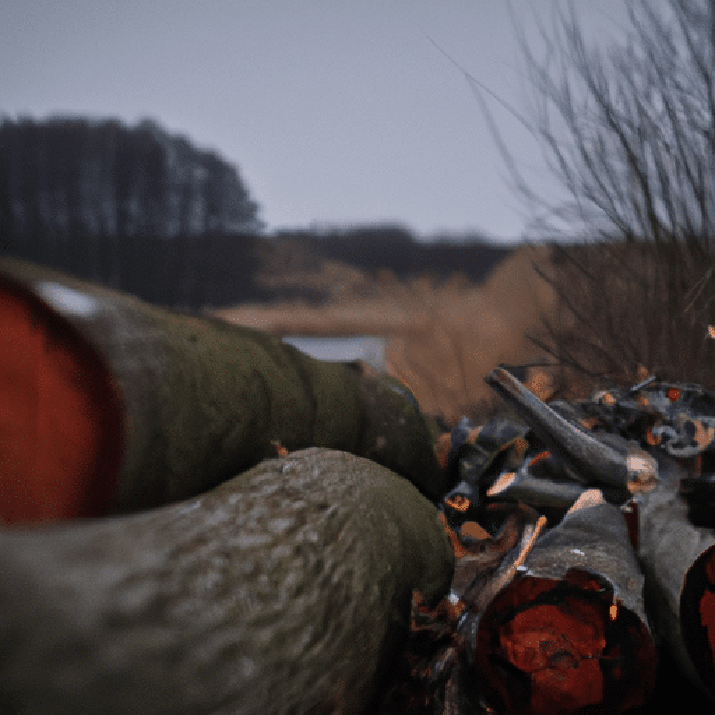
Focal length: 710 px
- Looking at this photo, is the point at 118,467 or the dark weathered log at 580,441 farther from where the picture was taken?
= dark weathered log at 580,441
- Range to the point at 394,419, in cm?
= 234.7
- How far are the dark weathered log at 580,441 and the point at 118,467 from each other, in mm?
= 1400
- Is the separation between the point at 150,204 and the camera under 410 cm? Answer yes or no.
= yes
